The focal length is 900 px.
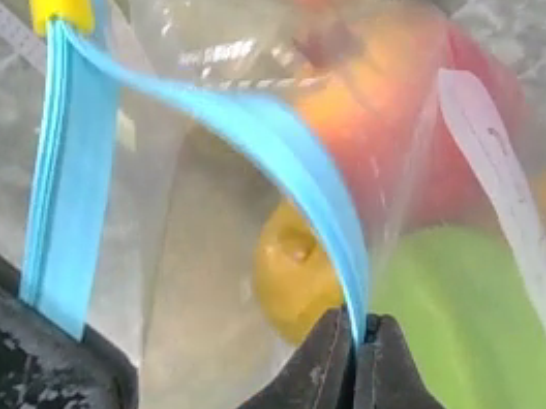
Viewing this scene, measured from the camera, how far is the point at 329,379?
0.107 m

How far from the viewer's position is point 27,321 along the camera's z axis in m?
0.176

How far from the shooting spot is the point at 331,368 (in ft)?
0.366

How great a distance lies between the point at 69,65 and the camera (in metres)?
0.171
